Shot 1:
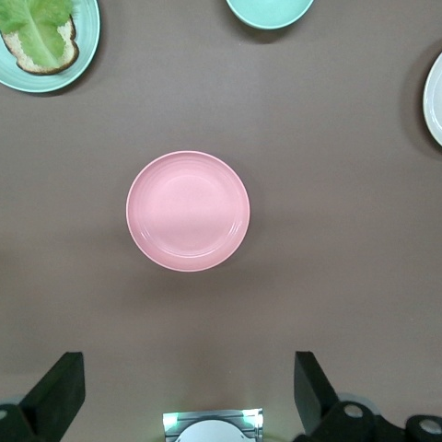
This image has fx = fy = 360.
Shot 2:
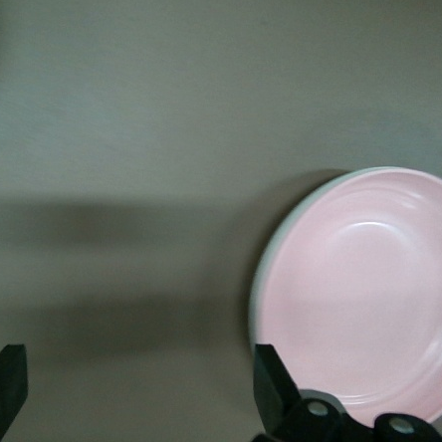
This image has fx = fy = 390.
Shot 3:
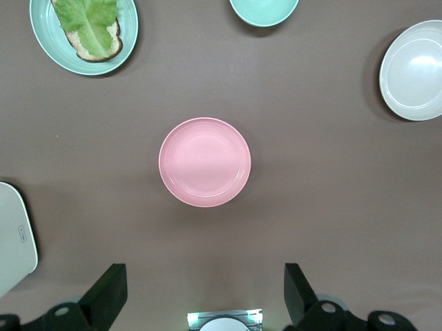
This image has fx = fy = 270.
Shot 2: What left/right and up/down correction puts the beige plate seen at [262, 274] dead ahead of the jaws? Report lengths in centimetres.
7.7 cm right, then 0.8 cm up.
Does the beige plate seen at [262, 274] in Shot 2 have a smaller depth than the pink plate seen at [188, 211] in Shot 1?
Yes.
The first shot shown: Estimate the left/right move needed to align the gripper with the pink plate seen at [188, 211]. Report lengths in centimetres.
3.1 cm left.
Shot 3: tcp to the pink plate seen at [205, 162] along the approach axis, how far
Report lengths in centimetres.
43.6 cm.
